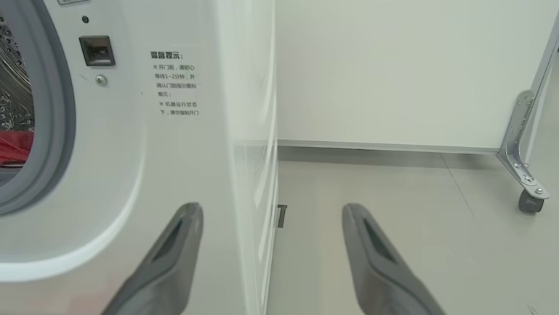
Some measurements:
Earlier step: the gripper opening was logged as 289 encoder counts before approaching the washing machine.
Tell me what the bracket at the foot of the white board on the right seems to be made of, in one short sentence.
It seems to be made of metal.
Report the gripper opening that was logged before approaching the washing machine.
289 encoder counts
Say how far the point at (x=133, y=44) is from the white panel at pixel (x=411, y=29). [cm] Number only.
68.6
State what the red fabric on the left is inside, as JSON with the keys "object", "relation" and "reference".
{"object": "red fabric", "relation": "in", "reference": "washing machine drum"}
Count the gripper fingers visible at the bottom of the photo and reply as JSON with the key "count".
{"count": 2}
